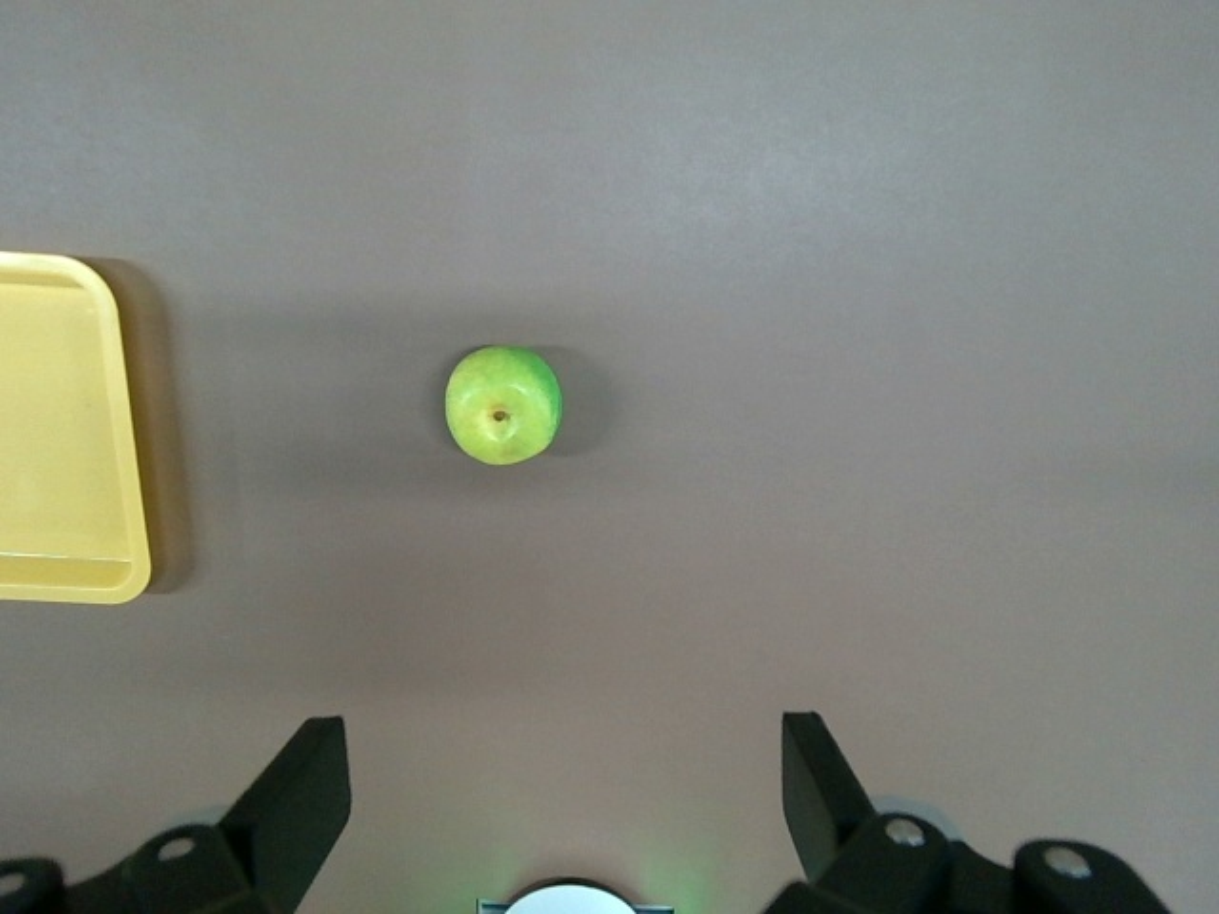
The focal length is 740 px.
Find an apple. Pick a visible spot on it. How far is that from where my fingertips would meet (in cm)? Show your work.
Where the fingertips would meet: pixel (565, 728), depth ≈ 16.4 cm
Apple: pixel (501, 395), depth ≈ 48.2 cm
Ahead = object depth - fingertip depth = 48.2 - 16.4 = 31.8 cm
Right of the fingertips ≈ -6.2 cm
Down from the fingertips ≈ -10.2 cm
Total distance = √(ahead² + right² + down²) = √(31.8² + (-6.2)² + (-10.2)²) = 34.0 cm
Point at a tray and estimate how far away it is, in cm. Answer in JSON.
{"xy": [73, 534], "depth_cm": 58.1}
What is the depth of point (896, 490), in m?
0.57
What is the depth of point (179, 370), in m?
0.55
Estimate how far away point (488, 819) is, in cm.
66.0
